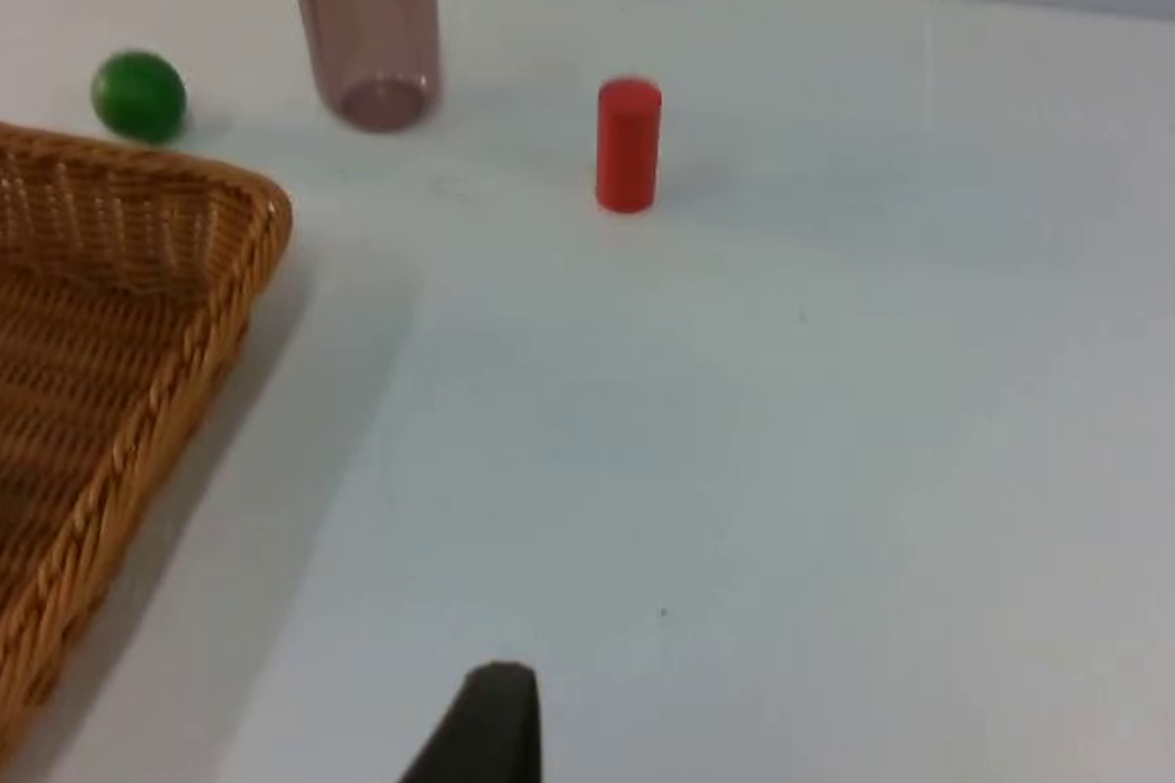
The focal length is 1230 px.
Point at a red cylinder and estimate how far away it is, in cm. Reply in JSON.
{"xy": [630, 98], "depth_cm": 56.3}
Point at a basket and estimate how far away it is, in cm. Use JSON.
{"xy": [106, 264], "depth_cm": 54.2}
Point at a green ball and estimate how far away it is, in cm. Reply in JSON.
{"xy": [139, 92], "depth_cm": 60.2}
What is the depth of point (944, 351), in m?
0.544
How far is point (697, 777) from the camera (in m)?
0.407
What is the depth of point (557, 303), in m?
0.558
